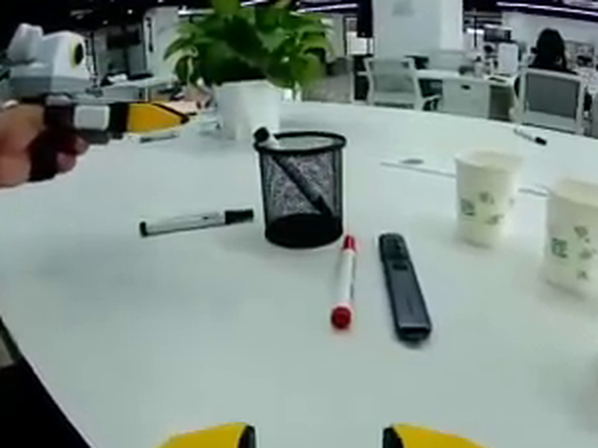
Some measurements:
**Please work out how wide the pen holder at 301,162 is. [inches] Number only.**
3

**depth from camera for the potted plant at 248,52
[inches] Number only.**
30

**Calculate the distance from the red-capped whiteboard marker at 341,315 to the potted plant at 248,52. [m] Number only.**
0.66

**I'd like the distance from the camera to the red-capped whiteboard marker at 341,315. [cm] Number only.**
29

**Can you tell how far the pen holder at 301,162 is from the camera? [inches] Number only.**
15

